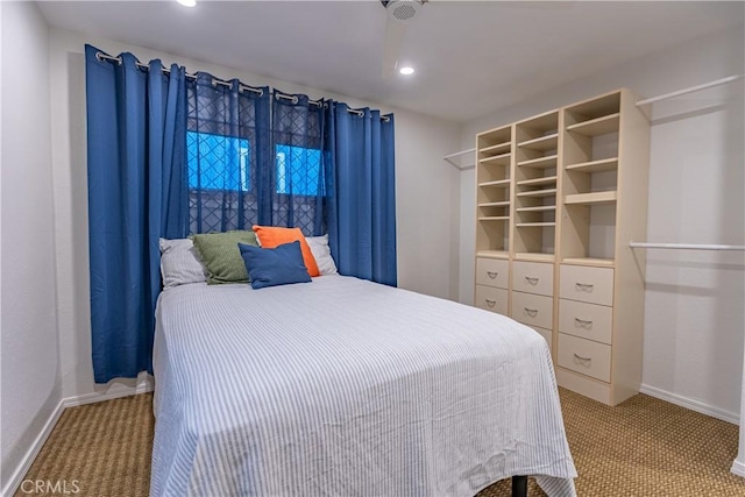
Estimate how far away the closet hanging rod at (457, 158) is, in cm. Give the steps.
Edges: (443, 159), (475, 150)
True span ≈ 35.5 cm
Span in pixels = √((475 − 443)² + (159 − 150)²) = 33 px
Focal length ≈ 350 px
Distance = focal length × true span ÷ span in pixels = 350 × 35.5 ÷ 33 = 376.5 cm
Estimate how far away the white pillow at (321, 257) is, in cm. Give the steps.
Edges: (316, 236), (327, 275)
True span ≈ 30.8 cm
Span in pixels = √((327 − 316)² + (275 − 236)²) = 41 px
Distance = focal length × true span ÷ span in pixels = 350 × 30.8 ÷ 41 = 262.9 cm
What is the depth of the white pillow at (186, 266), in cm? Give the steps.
Edges: (183, 238), (183, 284)
True span ≈ 29.2 cm
Span in pixels = 284 − 238 = 46 px
Distance = focal length × true span ÷ span in pixels = 350 × 29.2 ÷ 46 = 222.2 cm
